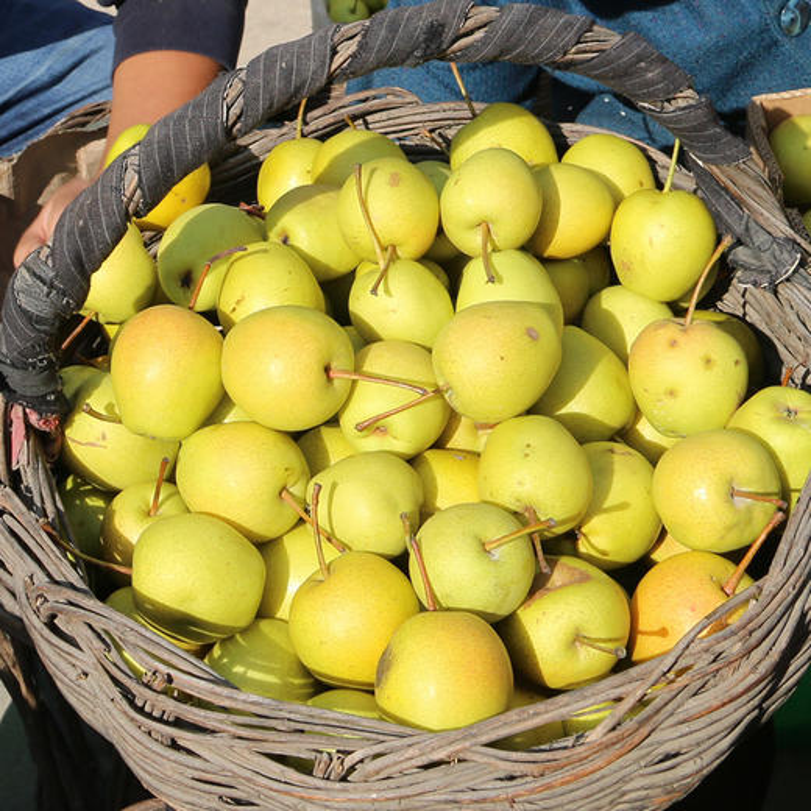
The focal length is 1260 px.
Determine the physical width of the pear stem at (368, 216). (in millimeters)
Around 3 mm
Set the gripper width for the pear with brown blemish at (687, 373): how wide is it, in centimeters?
Around 5.7 cm
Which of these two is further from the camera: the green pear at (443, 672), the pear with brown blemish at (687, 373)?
The pear with brown blemish
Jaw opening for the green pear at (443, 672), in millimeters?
Around 55 mm
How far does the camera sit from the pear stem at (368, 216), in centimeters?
Around 62.3 cm
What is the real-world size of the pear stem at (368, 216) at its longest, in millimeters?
Around 51 mm
